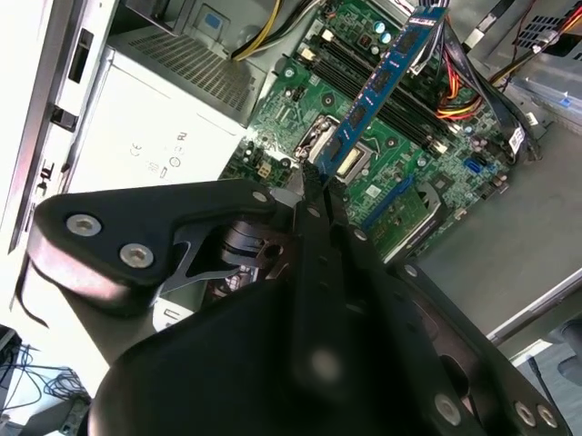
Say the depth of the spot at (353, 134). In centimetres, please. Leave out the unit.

15.7

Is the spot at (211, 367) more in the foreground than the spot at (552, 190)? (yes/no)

Yes.

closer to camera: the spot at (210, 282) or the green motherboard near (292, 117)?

spot at (210, 282)

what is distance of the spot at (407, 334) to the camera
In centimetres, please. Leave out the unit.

8.1

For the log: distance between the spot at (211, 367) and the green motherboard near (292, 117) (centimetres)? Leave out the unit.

30.2

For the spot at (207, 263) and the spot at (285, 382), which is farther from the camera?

spot at (207, 263)

